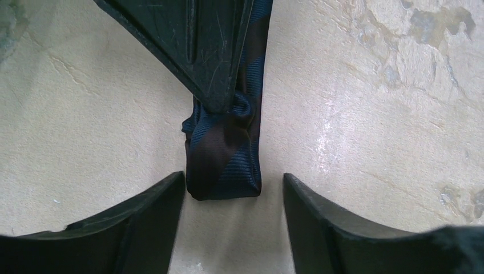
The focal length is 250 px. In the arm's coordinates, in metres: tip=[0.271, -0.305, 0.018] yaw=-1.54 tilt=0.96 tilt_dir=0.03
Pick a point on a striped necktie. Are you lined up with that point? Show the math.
Striped necktie: pixel (222, 134)
Spot straight below the gripper: (233, 178)
Gap right in the picture ~ -0.004 m
Gap up in the picture ~ 0.023 m
Picture right, in the arm's axes = (cos(yaw), sin(yaw)) = (cos(-1.54), sin(-1.54)) = (0.031, -1.000)
Picture up, in the arm's axes = (-sin(yaw), cos(yaw)) = (1.000, 0.031)
Move = gap right * picture right + gap up * picture up = -0.004 * (0.031, -1.000) + 0.023 * (1.000, 0.031) = (0.023, 0.005) m
New position = tip + move = (0.271, -0.305) + (0.023, 0.005) = (0.294, -0.300) m
Length of the move = sqrt(0.023**2 + 0.005**2) = 0.024 m
Lined up (within 0.02 m)? 0.024 >= 0.02, so no
